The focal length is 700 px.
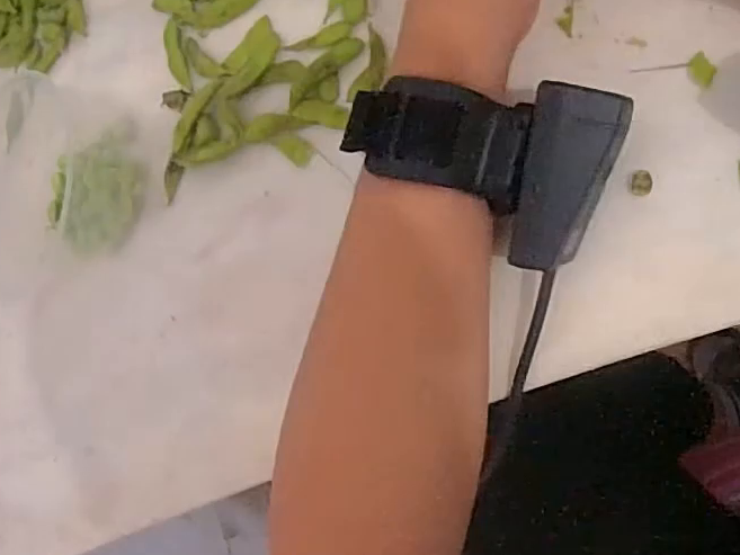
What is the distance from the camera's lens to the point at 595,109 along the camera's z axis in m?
0.232

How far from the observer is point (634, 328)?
264 millimetres

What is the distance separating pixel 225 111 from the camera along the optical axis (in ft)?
1.102

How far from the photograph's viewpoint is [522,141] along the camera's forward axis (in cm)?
24.1

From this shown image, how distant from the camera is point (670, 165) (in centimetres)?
25.3

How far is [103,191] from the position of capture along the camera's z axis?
0.382 m

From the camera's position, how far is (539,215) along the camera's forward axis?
244 mm

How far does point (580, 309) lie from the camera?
0.895ft
